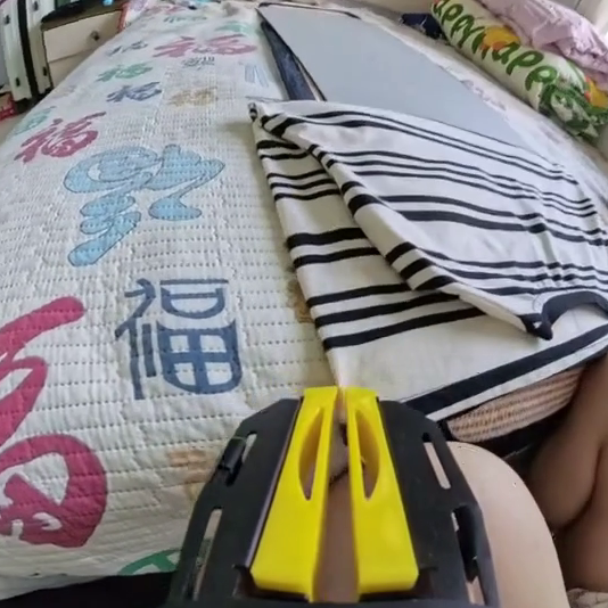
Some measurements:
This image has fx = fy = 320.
In this picture, how far from the camera is the spot at pixel (560, 338)? In cm, please. Use a full sentence.
The depth of the spot at pixel (560, 338) is 27.9cm.
Could you estimate how far the spot at pixel (527, 173) is from the camera? In cm, please. Use a full sentence.
The spot at pixel (527, 173) lies at roughly 51.8cm from the camera.
Would you say the spot at pixel (91, 293) is behind the spot at pixel (325, 189), depth-wise, from the camera's view?
No
Where along the depth axis is the spot at pixel (245, 194), counting from the camera? In cm, please. Use a full sentence.
The depth of the spot at pixel (245, 194) is 33.8cm.
Could you estimate how far the spot at pixel (421, 374) is from the camera? In cm, please. Use a full sentence.
The range from the camera to the spot at pixel (421, 374) is 23.6cm.
Can you tell how far the spot at pixel (498, 256) is from the camera? In cm, please. Use a full sentence.
The estimated depth of the spot at pixel (498, 256) from the camera is 32.9cm.
